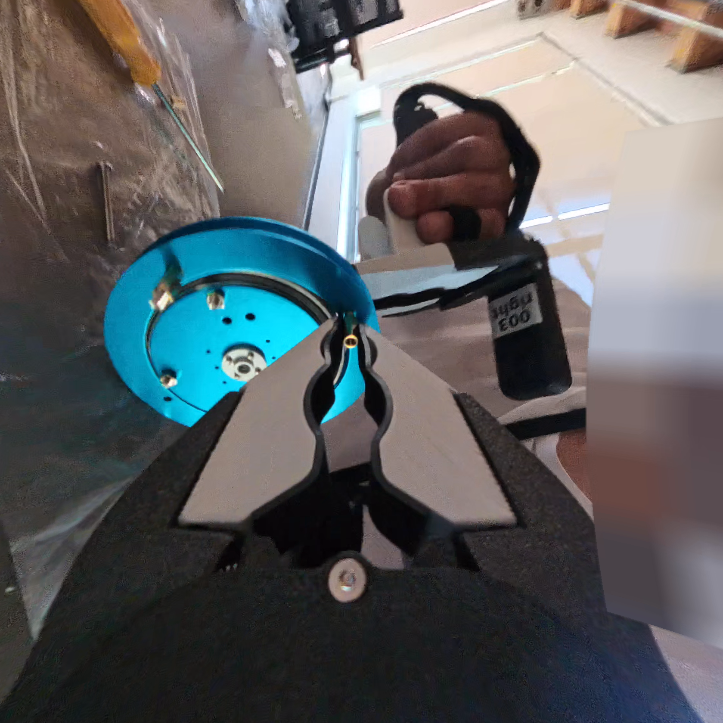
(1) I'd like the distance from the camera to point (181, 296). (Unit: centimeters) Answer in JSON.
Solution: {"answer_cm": 13.2}
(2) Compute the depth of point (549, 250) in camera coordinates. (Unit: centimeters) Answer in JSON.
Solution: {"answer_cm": 246.9}
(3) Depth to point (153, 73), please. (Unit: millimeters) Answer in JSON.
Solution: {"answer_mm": 190}
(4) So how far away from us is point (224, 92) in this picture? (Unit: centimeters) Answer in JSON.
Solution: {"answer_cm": 29.5}
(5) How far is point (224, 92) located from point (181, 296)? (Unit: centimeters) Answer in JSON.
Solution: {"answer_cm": 27.1}
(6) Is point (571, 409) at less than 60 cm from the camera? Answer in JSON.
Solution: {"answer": true}
